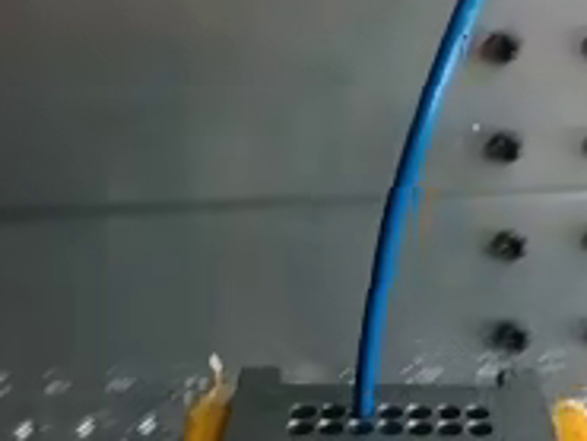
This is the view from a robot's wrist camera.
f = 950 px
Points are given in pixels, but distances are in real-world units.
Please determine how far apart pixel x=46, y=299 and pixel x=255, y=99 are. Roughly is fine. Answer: 9 cm
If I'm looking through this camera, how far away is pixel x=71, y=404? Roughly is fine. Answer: 31 cm
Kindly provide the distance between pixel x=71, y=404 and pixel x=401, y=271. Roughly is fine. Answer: 11 cm
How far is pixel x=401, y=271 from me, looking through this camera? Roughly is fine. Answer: 30 cm
